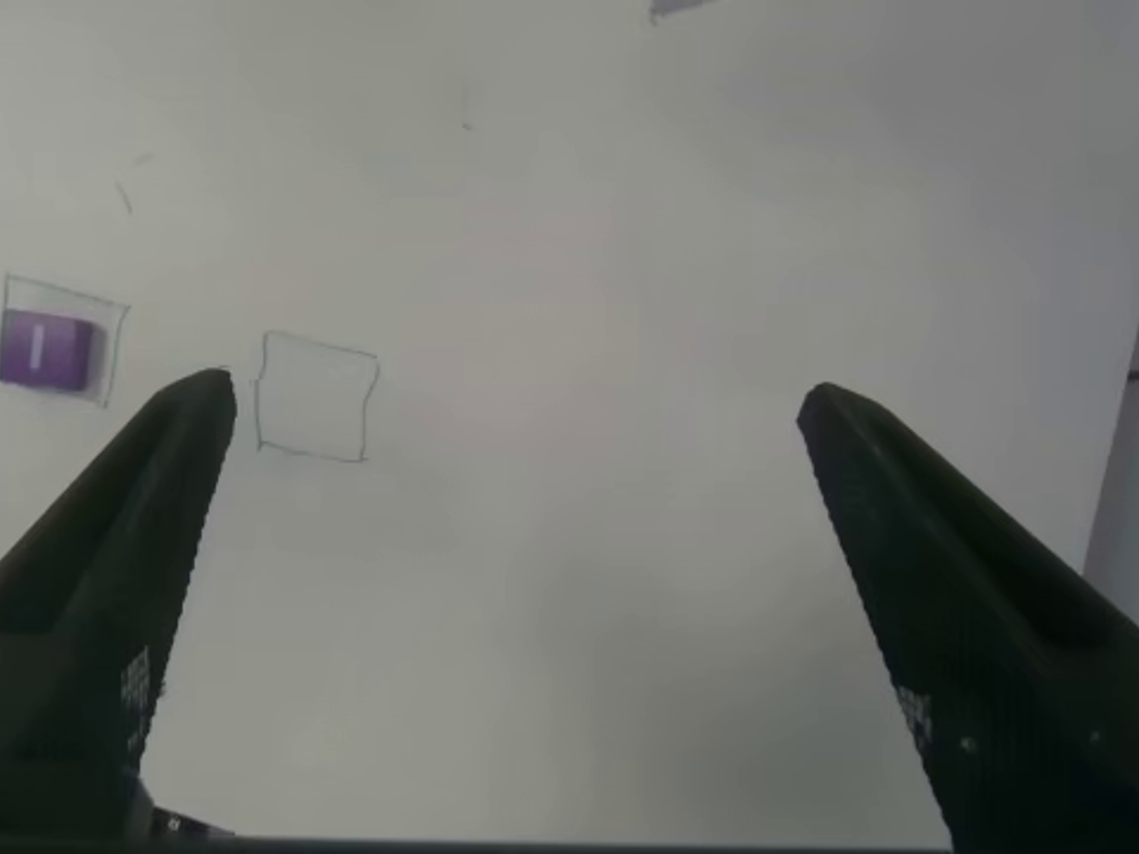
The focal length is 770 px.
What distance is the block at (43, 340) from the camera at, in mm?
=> 309 millimeters
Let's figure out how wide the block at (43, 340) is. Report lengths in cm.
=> 3.4 centimeters
